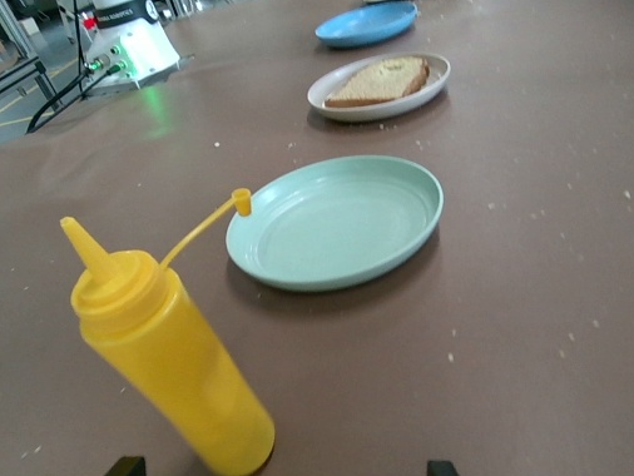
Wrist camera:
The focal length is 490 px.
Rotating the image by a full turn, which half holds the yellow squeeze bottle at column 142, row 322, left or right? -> left
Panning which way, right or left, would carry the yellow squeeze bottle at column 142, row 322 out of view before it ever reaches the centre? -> right
